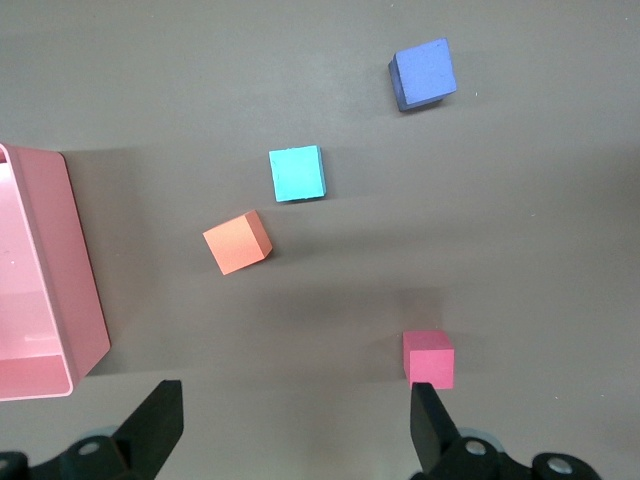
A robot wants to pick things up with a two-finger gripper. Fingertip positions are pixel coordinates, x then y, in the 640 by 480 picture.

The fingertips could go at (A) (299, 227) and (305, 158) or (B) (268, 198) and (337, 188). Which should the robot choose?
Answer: B

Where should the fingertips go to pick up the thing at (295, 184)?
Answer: [[268, 177], [329, 168]]

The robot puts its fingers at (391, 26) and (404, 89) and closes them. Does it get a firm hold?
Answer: No

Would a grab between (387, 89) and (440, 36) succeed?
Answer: Yes

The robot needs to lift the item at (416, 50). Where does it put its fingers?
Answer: [[388, 87], [453, 67]]

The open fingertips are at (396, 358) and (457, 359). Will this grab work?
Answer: Yes

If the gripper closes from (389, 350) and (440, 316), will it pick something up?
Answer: No

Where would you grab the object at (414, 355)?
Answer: [[399, 367], [457, 345]]

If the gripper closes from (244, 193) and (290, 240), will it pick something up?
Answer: No

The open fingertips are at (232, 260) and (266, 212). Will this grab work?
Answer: No

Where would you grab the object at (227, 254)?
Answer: [[224, 214], [263, 262]]

